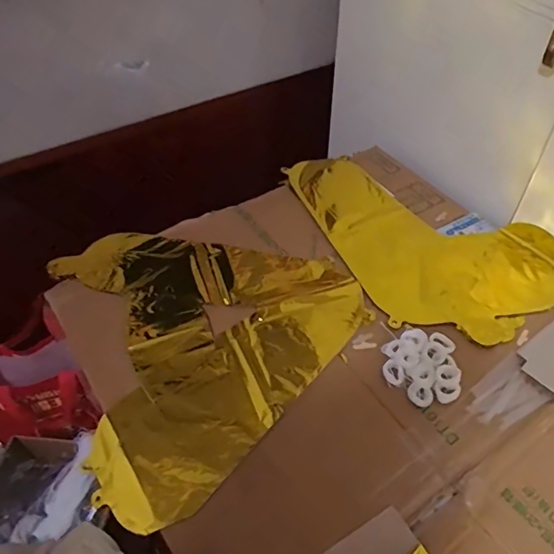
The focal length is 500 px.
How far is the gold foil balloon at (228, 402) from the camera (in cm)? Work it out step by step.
Endpoints: (53, 278), (353, 278)
True span ≈ 36.3 cm
Span in pixels = 353 − 53 = 300 px
Depth = focal length × true span / span in pixels = 500 × 36.3 / 300 = 60.5 cm
